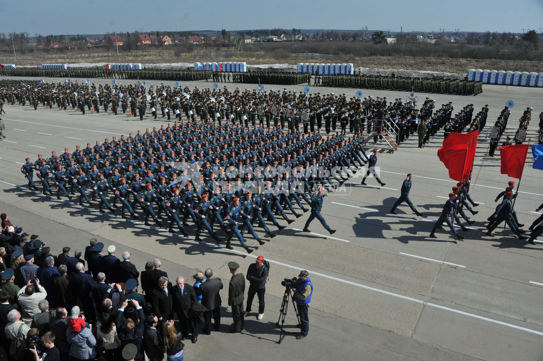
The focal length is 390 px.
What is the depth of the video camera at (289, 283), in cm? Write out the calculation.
Edge pixels: (281, 282), (297, 282)
True size ≈ 27.9 cm
Size in pixels = 297 − 281 = 16 px
Depth = focal length × true size / size in pixels = 390 × 27.9 / 16 = 680.1 cm
